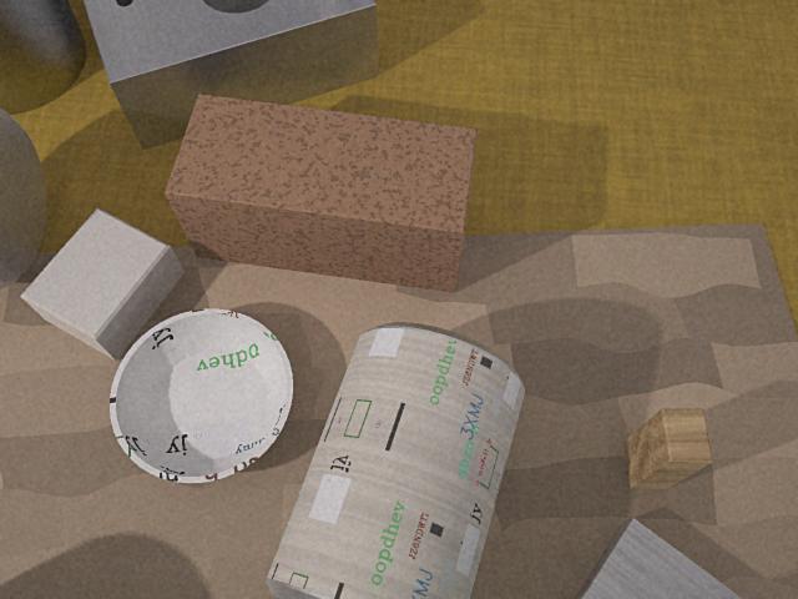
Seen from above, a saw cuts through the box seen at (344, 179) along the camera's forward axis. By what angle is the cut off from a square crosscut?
approx. 9 deg

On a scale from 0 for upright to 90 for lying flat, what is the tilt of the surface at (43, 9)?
approx. 1 deg

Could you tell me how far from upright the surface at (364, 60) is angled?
approx. 0 deg

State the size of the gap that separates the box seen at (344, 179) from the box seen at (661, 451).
approx. 107 mm

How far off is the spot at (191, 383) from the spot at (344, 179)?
approx. 120 mm

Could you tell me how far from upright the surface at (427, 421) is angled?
approx. 86 deg

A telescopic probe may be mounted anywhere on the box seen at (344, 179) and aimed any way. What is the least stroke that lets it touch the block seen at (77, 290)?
approx. 10 mm

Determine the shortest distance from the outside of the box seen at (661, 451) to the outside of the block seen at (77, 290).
approx. 229 mm

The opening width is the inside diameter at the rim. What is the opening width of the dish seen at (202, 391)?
approx. 75 mm

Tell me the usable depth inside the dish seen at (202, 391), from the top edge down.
approx. 18 mm

